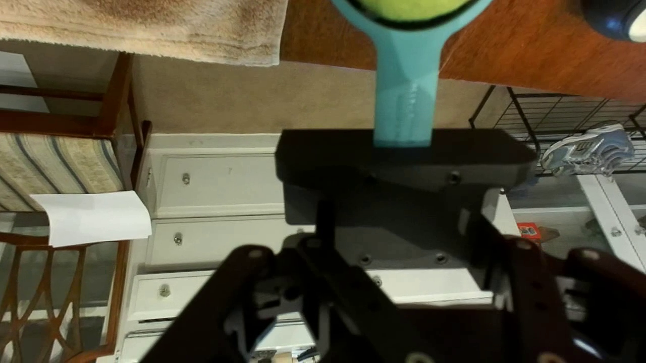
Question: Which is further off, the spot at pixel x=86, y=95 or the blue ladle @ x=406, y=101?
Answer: The spot at pixel x=86, y=95 is more distant.

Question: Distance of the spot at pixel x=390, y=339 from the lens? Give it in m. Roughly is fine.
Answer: 0.07m, roughly.

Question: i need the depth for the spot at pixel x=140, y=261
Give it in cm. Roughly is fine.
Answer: Estimated at 124cm.

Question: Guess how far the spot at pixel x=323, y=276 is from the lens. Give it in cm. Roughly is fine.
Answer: About 10cm.

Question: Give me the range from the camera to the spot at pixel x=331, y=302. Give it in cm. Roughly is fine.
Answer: Roughly 10cm.

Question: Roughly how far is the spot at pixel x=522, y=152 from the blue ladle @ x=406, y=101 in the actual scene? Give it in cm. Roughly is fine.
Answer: About 5cm apart.

